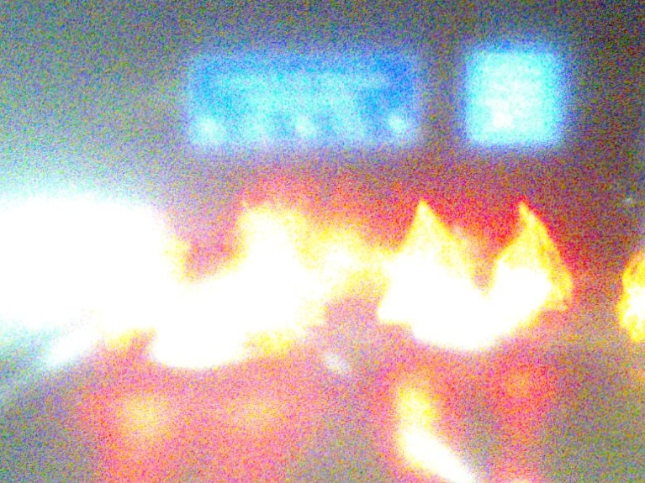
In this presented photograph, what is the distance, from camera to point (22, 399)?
29.7 m

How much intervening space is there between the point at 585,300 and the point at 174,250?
36.7ft

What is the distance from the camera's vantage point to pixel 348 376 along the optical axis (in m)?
29.8

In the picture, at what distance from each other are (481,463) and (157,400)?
9.55 m

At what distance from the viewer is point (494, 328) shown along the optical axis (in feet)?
129

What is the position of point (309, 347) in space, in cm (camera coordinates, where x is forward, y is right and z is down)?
(2986, -13, 109)

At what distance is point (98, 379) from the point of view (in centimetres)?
2974

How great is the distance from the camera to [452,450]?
878 inches

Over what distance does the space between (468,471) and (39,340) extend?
10.1 metres

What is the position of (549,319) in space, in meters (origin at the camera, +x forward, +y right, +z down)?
(39.68, 3.13, 1.06)

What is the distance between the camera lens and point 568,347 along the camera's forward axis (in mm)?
39613

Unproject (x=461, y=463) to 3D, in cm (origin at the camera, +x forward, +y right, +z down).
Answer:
(2075, 100, 159)

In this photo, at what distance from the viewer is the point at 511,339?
129 feet

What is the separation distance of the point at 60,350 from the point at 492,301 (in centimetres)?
1104

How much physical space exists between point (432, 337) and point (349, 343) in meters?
9.91

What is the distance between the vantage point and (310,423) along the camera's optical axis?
29.9 meters

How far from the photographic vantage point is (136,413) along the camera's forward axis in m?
29.6
